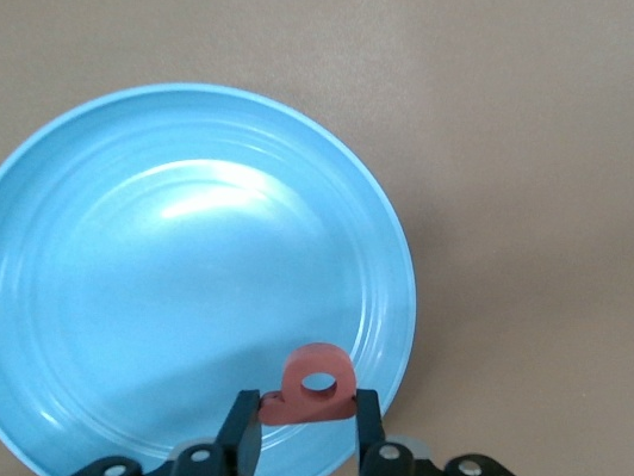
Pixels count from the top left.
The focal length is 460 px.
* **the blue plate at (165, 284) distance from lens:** 0.220 metres.
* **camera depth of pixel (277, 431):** 0.229 metres.
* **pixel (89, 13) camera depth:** 0.210 metres.
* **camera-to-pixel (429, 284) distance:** 0.238 metres.
